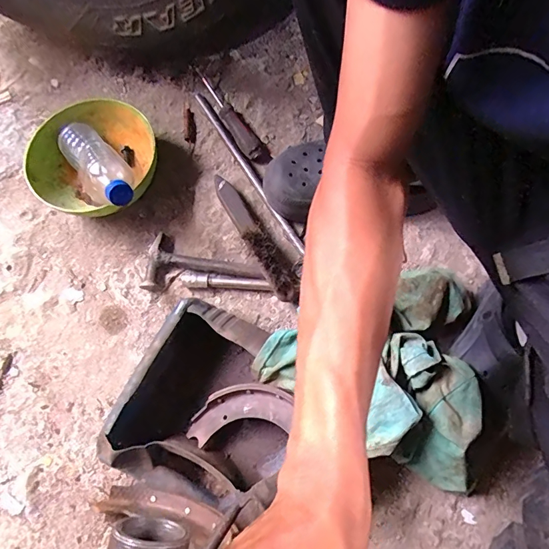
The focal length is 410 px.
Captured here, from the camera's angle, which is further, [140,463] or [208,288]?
[208,288]

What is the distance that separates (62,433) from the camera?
22.92 inches

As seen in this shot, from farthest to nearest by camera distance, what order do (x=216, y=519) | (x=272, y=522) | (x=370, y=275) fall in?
1. (x=216, y=519)
2. (x=370, y=275)
3. (x=272, y=522)

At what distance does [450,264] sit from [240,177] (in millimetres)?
358

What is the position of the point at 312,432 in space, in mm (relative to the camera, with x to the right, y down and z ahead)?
(23, 98, 257)

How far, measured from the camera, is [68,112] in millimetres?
636

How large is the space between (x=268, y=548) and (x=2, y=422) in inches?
20.90

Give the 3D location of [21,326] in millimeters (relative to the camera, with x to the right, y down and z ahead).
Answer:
(-379, 78, 619)

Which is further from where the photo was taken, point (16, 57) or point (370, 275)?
point (16, 57)

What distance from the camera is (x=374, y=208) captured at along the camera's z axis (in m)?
0.297

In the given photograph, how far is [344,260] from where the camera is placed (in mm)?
289

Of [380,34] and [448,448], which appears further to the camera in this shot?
[448,448]

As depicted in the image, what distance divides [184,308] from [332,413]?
32.7 centimetres

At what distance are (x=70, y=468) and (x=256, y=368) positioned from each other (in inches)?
11.84

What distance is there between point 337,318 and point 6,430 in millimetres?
544

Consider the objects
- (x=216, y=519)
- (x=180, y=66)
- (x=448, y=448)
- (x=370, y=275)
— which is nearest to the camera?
(x=370, y=275)

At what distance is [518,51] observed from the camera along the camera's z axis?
242 millimetres

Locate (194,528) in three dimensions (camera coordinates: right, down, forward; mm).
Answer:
(-84, 268, 436)

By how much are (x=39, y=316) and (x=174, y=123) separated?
37.7 centimetres

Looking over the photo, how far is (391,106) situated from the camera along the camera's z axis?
0.890ft

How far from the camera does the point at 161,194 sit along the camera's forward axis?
663 millimetres

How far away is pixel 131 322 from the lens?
626 mm

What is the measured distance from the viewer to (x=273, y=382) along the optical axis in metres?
0.545
